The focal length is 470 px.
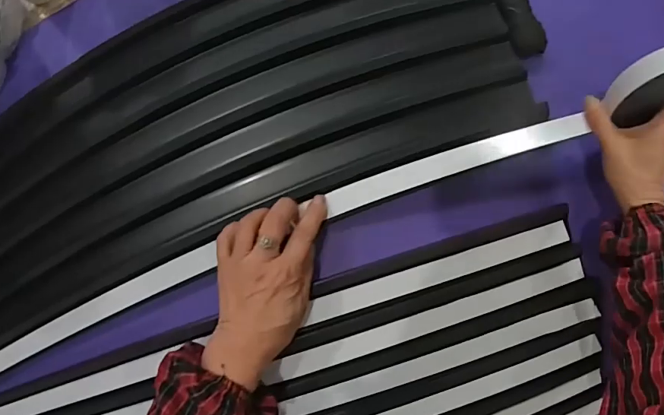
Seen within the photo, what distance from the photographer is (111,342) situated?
39.9 centimetres

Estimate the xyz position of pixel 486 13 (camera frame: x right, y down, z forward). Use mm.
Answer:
(128, -180, 383)

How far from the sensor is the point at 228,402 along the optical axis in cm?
31.4

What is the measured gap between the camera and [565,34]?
0.383 m

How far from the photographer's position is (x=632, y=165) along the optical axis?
0.314 m

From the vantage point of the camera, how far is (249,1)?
390mm

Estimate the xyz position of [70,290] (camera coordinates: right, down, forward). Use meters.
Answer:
(-0.252, 0.065, 0.386)

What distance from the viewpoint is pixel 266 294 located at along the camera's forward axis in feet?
1.141

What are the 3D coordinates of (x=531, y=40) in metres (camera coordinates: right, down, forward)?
(0.170, -0.158, 0.379)

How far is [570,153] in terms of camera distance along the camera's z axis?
1.301 ft

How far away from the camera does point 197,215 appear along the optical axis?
0.382 meters

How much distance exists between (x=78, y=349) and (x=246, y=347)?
211 mm

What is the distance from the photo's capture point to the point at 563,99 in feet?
1.249
